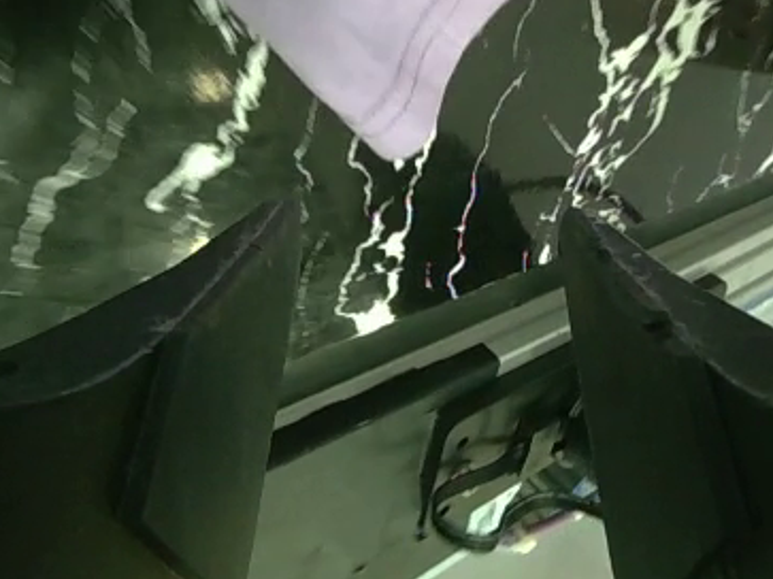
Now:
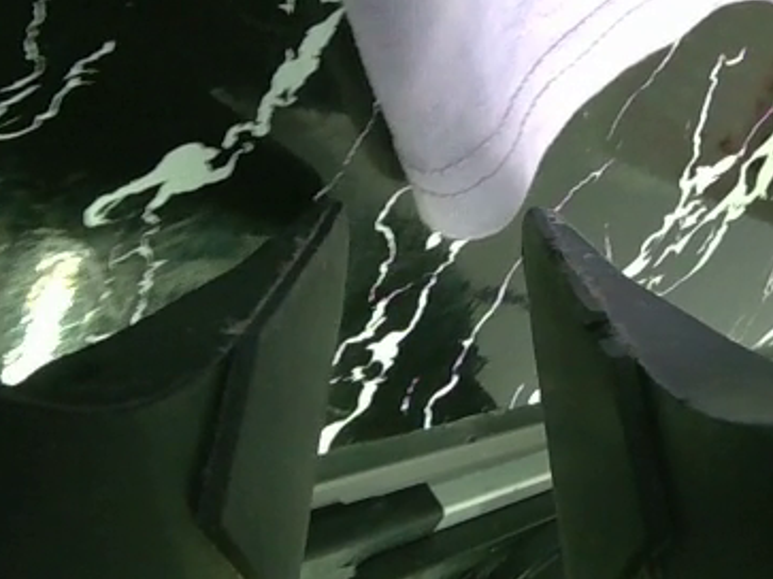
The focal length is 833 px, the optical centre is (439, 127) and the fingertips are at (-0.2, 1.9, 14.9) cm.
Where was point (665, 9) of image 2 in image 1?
out of view
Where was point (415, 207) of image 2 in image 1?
[369, 148]
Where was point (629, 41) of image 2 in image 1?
out of view
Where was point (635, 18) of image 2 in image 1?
out of view
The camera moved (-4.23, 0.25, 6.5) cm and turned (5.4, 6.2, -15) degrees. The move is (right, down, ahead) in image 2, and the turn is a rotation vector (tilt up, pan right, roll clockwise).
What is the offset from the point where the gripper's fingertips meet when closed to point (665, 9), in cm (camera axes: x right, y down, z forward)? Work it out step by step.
In image 1: out of view, so can't triangulate
Depth by eye ≈ 16.5 cm
Right of the camera = (x - centre x) * depth / focal length = (665 - 439) * 16.5 / 833 = 4.5 cm
Down from the camera = (y - centre y) * depth / focal length = (9 - 127) * 16.5 / 833 = -2.3 cm
From the fingertips = (right, down, depth) - fingertips = (4.5, -2.3, 16.5) - (-0.2, 1.9, 14.9) = (4.7, -4.2, 1.6) cm
Between the fingers? no
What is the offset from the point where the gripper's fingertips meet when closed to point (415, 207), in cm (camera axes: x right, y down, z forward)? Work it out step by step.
In image 1: (369, 148)
Lens distortion: small
With the camera's turn undone = (369, 148) rotated by (-5.4, -6.2, 15) degrees = (264, 196)
Parallax in x = 264 - 415 = -151 px
Pixels from centre = 264 - 439 = -175 px
Depth = (focal length * move right - pixels from centre * move ahead) / parallax = (833 * (-4.23) - (-175) * 6.5) / (-151) = (-3523.59 - (-1137.5)) / (-151) = -2386.09 / (-151) = 15.8 cm
Right of the camera = (x - centre x) * depth / focal length = (415 - 439) * 15.8 / 833 = -0.5 cm
Down from the camera = (y - centre y) * depth / focal length = (207 - 127) * 15.8 / 833 = 1.5 cm
From the fingertips = (right, down, depth) - fingertips = (-0.5, 1.5, 15.8) - (-0.2, 1.9, 14.9) = (-0.3, -0.4, 0.9) cm
Between the fingers? maybe
